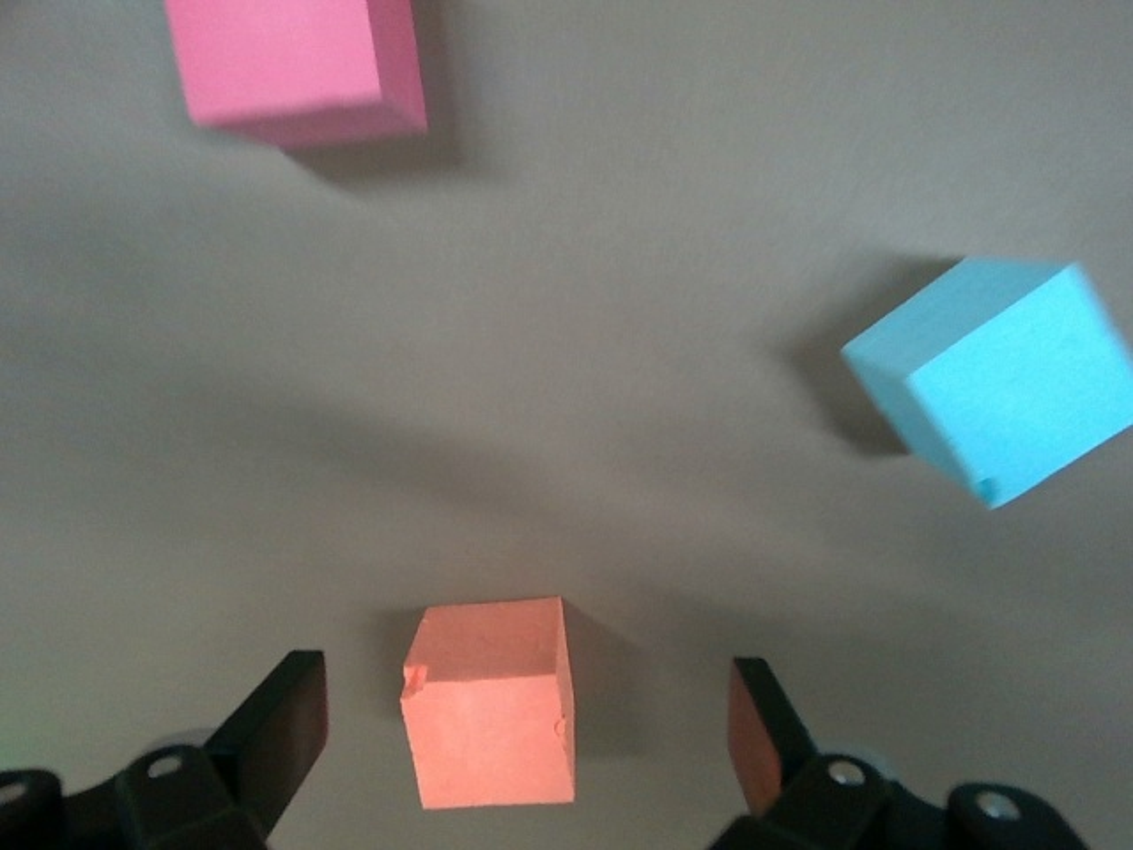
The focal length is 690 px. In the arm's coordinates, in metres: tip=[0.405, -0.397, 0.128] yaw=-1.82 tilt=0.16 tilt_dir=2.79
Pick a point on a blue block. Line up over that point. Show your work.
Blue block: at (1001, 370)
Spot straight below the gripper: (553, 497)
Gap right in the picture ≈ 0.145 m
Gap up in the picture ≈ 0.065 m
Picture right, in the arm's axes = (cos(yaw), sin(yaw)) = (cos(-1.82), sin(-1.82)) = (-0.247, -0.969)
Picture up, in the arm's axes = (-sin(yaw), cos(yaw)) = (0.969, -0.247)
Move = gap right * picture right + gap up * picture up = 0.145 * (-0.247, -0.969) + 0.065 * (0.969, -0.247) = (0.027, -0.157) m
Goal = tip + move = (0.405, -0.397) + (0.027, -0.157) = (0.432, -0.554) m
Distance to move = sqrt(0.027^2 + (-0.157)^2) = 0.159 m
Lined up before the move (within 0.02 m)? 0.159 >= 0.02, so no
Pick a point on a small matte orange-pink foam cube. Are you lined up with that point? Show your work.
Small matte orange-pink foam cube: at (489, 695)
Spot straight below the gripper: (553, 497)
Gap right in the picture ≈ -0.023 m
Gap up in the picture ≈ -0.060 m
Picture right, in the arm's axes = (cos(yaw), sin(yaw)) = (cos(-1.82), sin(-1.82)) = (-0.247, -0.969)
Picture up, in the arm's axes = (-sin(yaw), cos(yaw)) = (0.969, -0.247)
Move = gap right * picture right + gap up * picture up = -0.023 * (-0.247, -0.969) + (-0.060) * (0.969, -0.247) = (-0.052, 0.037) m
Goal = tip + move = (0.405, -0.397) + (-0.052, 0.037) = (0.353, -0.360) m
Distance to move = sqrt((-0.052)^2 + 0.037^2) = 0.064 m
Lined up (within 0.02 m)? 0.064 >= 0.02, so no
